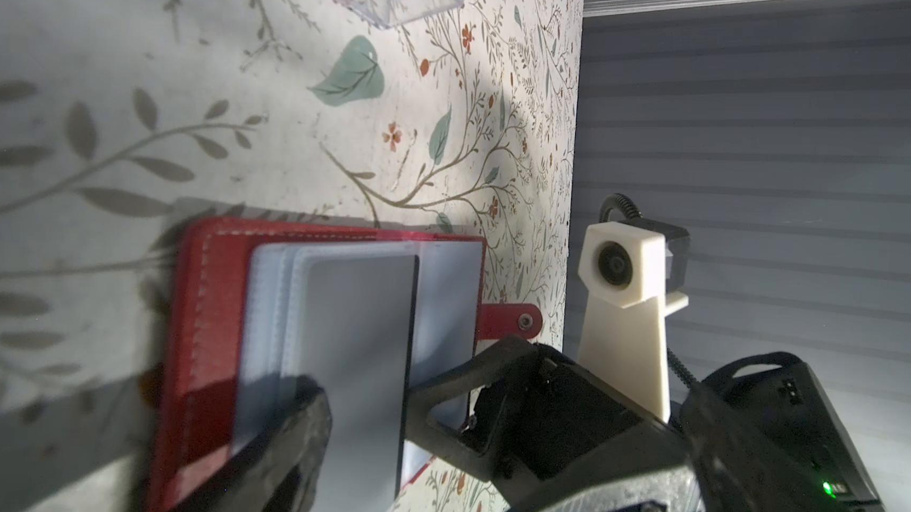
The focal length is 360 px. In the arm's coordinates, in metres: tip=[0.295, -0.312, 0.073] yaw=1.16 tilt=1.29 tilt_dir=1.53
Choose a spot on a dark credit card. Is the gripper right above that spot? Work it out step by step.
Dark credit card: at (359, 324)
Where the gripper would land: (344, 378)
Gap right in the picture ≈ 0.007 m
Gap up in the picture ≈ 0.013 m
Picture right, in the arm's axes = (cos(yaw), sin(yaw)) = (cos(1.16), sin(1.16)) = (0.399, 0.917)
Picture up, in the arm's axes = (-sin(yaw), cos(yaw)) = (-0.917, 0.399)
Move = gap right × picture right + gap up × picture up = 0.007 × (0.399, 0.917) + 0.013 × (-0.917, 0.399) = (-0.009, 0.012) m
New position = tip + move = (0.295, -0.312) + (-0.009, 0.012) = (0.286, -0.300) m
Length of the move = √((-0.009)² + 0.012²) = 0.015 m
Lined up (within 0.02 m)? 0.015 < 0.02, so yes
